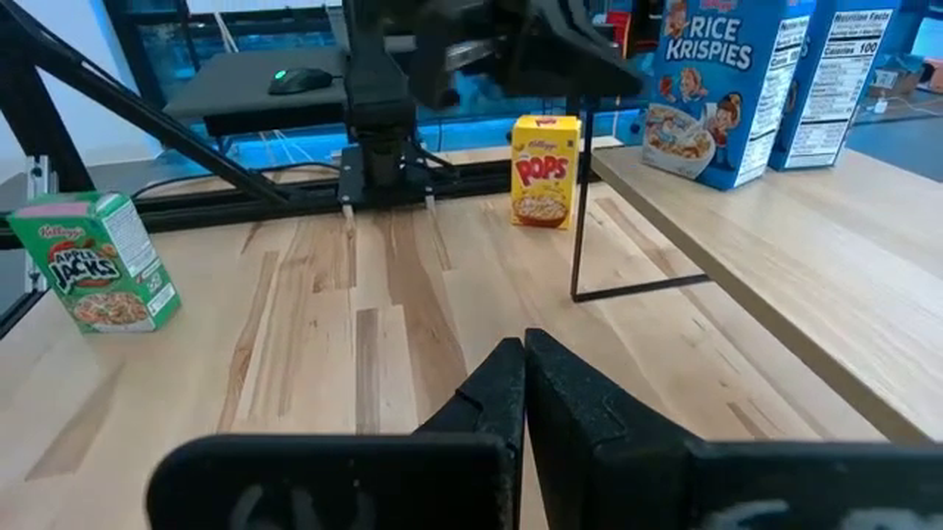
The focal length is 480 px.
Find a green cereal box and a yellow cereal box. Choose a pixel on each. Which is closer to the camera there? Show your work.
Green cereal box: pixel (80, 230), depth ≈ 37.0 cm
Yellow cereal box: pixel (545, 137), depth ≈ 52.1 cm
Comparison: 37.0 < 52.1
Answer: green cereal box
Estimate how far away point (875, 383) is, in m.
0.173
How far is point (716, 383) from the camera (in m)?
0.367
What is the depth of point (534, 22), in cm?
25.9
